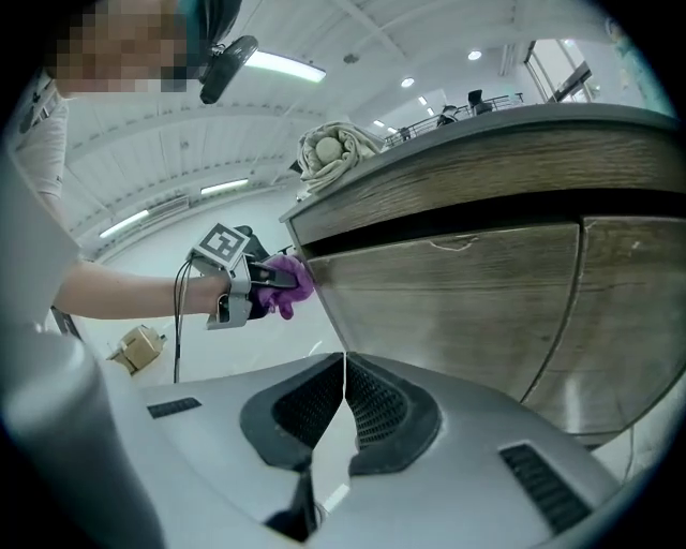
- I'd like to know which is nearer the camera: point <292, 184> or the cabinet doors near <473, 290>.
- the cabinet doors near <473, 290>
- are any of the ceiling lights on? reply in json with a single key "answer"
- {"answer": "yes"}
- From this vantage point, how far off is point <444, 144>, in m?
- about 0.10 m
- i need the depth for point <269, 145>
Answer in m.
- about 2.78 m
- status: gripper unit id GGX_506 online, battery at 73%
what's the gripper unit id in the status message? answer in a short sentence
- the gripper unit id is GGX_506.
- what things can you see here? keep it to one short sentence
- a wooden cabinet, a rolled-up towel, a purple cloth, a person's arm with a gripper device, a cardboard box, ceiling lights and gripper jaws.
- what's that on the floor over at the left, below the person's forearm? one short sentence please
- it looks like a brown cardboard box.
